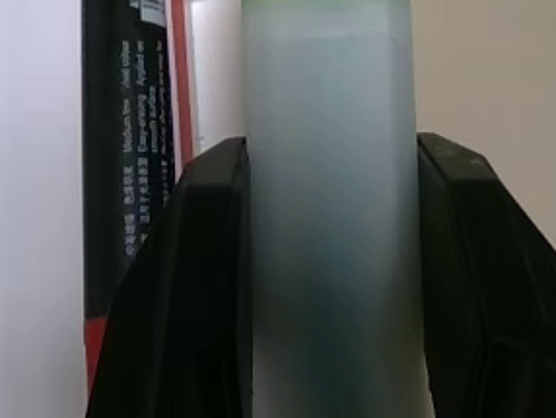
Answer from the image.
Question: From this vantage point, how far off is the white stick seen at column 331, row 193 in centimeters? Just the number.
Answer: 10.6

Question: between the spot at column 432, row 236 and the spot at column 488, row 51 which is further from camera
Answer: spot at column 488, row 51

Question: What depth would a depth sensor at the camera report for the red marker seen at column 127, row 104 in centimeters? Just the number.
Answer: 13.9

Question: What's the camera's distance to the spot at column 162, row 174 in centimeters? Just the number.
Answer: 13.7

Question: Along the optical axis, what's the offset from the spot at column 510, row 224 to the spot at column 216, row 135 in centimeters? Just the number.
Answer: 5.4

